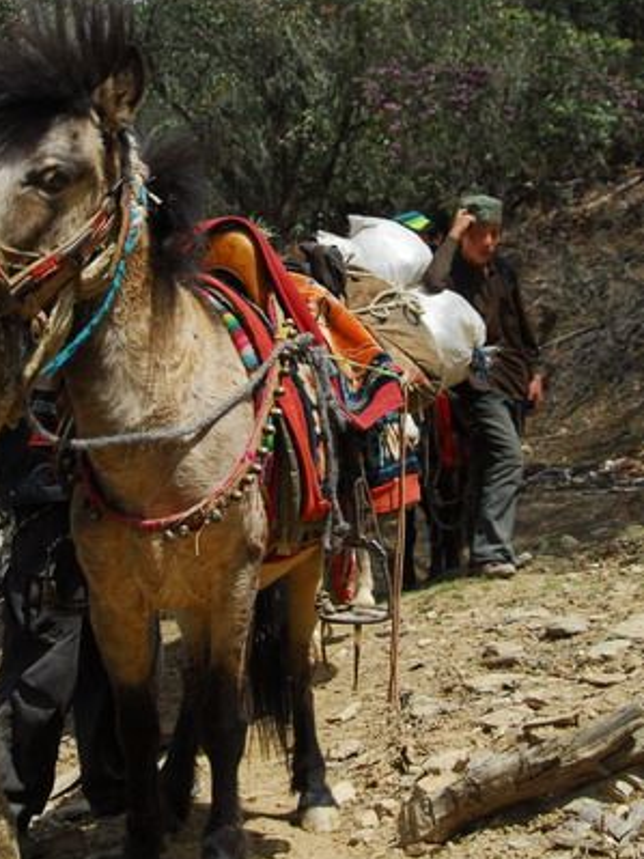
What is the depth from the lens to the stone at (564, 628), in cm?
596.5
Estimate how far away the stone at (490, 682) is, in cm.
545.1
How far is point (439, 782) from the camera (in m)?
4.336
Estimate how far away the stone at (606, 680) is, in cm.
509.2
